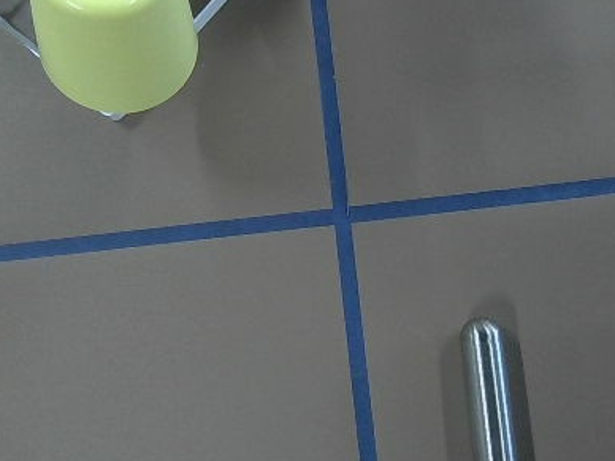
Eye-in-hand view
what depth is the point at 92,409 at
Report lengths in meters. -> The point at 92,409 sits about 0.437 m away.
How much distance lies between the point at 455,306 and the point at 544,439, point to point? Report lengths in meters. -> Looks like 0.091 m.
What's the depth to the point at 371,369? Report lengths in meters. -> Looks like 0.427 m.
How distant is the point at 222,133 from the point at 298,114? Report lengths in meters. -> About 0.047 m, straight-line.
